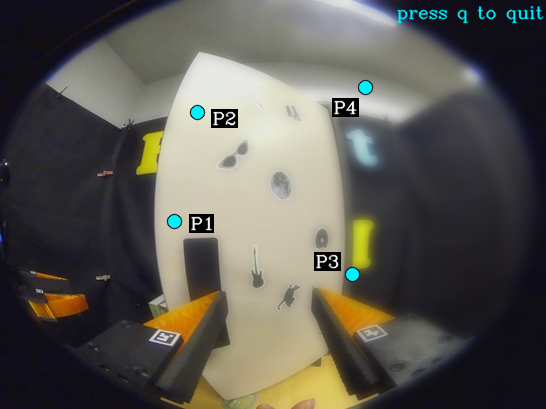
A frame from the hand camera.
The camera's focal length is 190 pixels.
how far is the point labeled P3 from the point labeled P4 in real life I get 1.520 metres.
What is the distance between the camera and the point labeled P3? 0.822 metres.
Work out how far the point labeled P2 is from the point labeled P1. Just about 0.138 metres.
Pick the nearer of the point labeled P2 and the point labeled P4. Should be the point labeled P2.
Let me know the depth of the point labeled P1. Maybe 0.146 metres.
